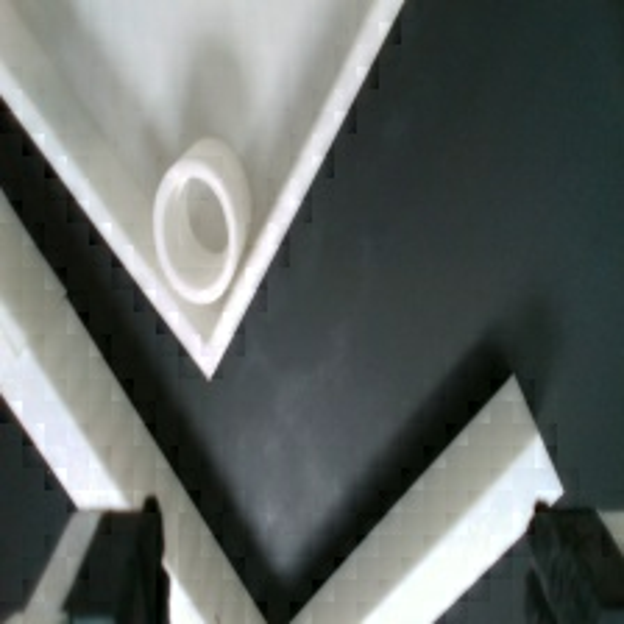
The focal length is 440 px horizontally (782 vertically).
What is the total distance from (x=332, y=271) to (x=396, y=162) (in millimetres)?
38

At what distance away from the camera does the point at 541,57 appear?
6.88 inches

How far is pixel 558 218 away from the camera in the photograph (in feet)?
0.62

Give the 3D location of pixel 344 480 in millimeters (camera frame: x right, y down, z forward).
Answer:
(14, 49, 220)

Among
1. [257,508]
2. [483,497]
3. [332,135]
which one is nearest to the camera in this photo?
[332,135]

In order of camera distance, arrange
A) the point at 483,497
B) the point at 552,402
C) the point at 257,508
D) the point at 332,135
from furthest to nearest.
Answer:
1. the point at 257,508
2. the point at 552,402
3. the point at 483,497
4. the point at 332,135

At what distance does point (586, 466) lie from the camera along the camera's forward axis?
8.37 inches

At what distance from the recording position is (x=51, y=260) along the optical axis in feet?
0.66

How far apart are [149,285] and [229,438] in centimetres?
6.7

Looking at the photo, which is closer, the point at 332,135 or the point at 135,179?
the point at 332,135

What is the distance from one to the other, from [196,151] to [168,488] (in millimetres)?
97

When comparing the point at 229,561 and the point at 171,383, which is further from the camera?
the point at 229,561

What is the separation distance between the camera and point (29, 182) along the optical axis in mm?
195

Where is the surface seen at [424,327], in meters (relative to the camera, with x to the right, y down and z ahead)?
(0.049, 0.005, 0.201)

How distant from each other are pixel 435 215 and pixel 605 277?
76 mm

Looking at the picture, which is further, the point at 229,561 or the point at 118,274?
the point at 229,561

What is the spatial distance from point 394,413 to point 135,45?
0.14 meters

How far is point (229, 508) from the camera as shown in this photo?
0.23m

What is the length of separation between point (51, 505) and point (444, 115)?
8.84 inches

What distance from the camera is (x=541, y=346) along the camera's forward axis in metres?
0.20

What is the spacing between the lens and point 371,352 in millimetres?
205

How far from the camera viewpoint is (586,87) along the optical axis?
0.578ft

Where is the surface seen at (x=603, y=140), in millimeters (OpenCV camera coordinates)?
(117, -38, 180)
